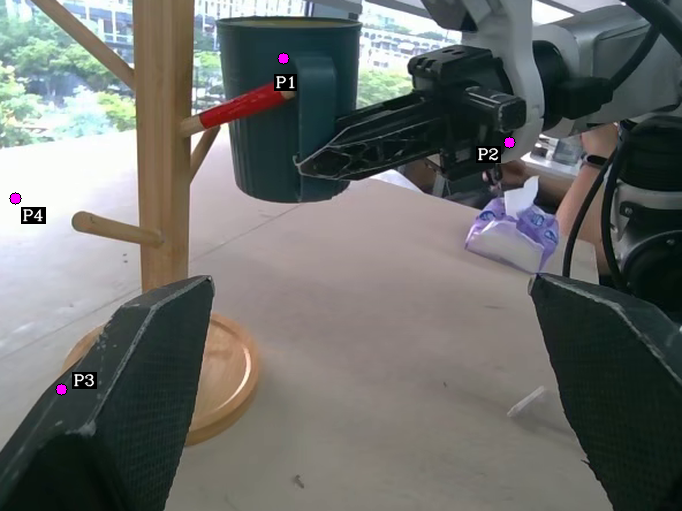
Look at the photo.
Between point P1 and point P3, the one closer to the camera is point P3.
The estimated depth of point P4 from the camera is 50.4 centimetres.
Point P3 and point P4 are 56.1 centimetres apart.
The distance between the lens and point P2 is 23.1 centimetres.
